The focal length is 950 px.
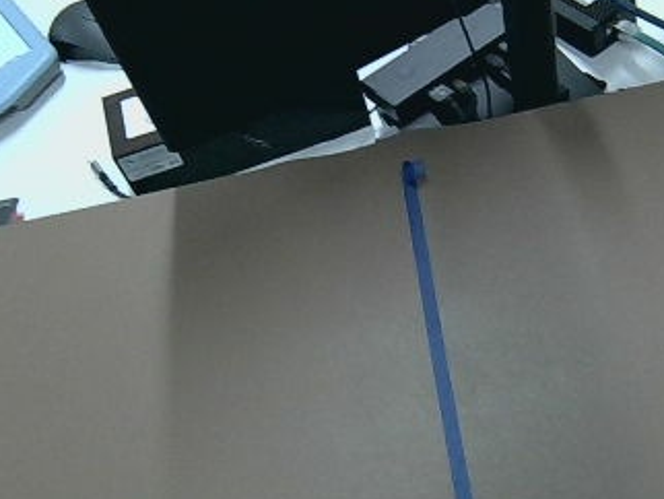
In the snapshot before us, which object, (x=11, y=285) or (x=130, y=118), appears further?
(x=130, y=118)

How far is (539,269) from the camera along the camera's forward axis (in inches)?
24.93

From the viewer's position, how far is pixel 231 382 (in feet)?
2.099

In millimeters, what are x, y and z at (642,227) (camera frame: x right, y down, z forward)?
(209, -15, 633)

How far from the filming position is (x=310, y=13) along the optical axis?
2.244ft

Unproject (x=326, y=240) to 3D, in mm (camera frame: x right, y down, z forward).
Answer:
(-4, -7, 689)

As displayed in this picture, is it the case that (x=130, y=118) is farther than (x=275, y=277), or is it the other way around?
(x=130, y=118)

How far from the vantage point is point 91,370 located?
67.2 cm

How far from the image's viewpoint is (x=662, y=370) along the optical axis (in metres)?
0.571

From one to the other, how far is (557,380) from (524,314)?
53mm

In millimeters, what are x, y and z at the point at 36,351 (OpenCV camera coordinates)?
(-212, 74, 693)

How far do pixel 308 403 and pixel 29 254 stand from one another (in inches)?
10.63

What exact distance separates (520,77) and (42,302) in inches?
15.50

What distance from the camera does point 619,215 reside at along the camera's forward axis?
2.108 feet

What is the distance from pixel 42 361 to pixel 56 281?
2.70 inches

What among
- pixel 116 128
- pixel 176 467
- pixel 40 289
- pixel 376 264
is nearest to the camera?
pixel 176 467

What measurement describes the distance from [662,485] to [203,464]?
0.282m

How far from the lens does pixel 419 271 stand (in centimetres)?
65.5

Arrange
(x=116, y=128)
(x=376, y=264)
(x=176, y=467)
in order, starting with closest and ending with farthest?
(x=176, y=467), (x=376, y=264), (x=116, y=128)

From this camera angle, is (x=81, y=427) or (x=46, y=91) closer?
(x=81, y=427)

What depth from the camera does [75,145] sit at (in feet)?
3.117

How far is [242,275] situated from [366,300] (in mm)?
97

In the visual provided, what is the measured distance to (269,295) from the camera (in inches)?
26.51
